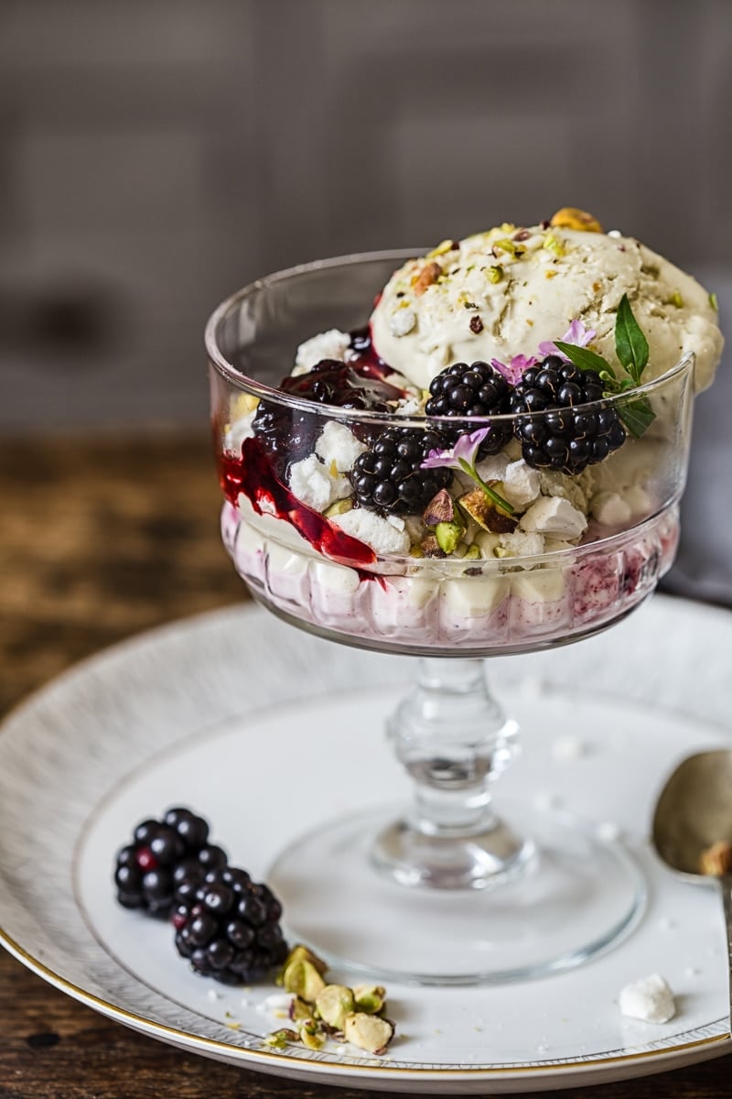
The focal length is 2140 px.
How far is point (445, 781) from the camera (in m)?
0.453
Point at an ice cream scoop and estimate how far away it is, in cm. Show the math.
Pixel: (539, 301)
Opposite edges: (374, 308), (714, 298)
Apparent size = sqrt((714 - 374)^2 + (308 - 298)^2) = 340 px
Physical size ≈ 6.5 cm
Depth = focal length * physical size / apparent size = 2140 * 6.5 / 340 = 40.9 cm
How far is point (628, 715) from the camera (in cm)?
51.8
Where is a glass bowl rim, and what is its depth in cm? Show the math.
Pixel: (369, 413)
Opposite edges: (204, 331), (692, 367)
Apparent size = sqrt((692 - 204)^2 + (367 - 331)^2) = 489 px
Physical size ≈ 9.0 cm
Depth = focal length * physical size / apparent size = 2140 * 9.0 / 489 = 39.4 cm
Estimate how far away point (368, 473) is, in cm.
37.7
